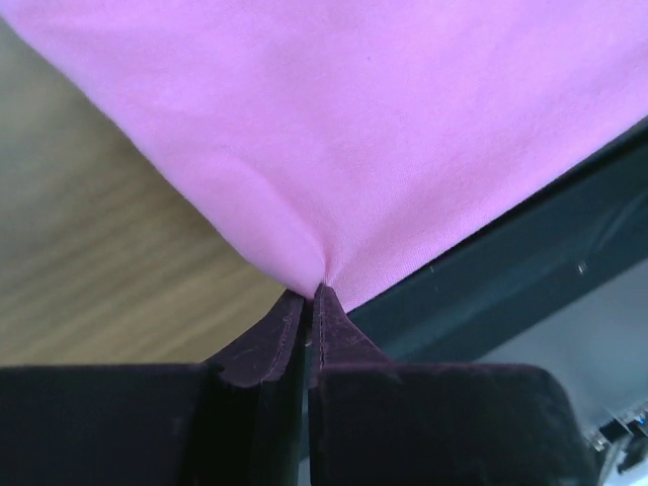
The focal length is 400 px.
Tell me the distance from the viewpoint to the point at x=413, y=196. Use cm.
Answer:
About 16.2 centimeters.
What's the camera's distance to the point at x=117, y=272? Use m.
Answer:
0.159 meters, roughly.
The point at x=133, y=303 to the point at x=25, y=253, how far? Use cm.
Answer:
I get 4.4 centimeters.
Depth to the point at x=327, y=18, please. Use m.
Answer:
0.127 meters, roughly.
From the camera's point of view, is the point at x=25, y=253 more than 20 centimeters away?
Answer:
no
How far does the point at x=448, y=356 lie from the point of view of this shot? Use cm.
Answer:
I'd estimate 29.2 centimeters.
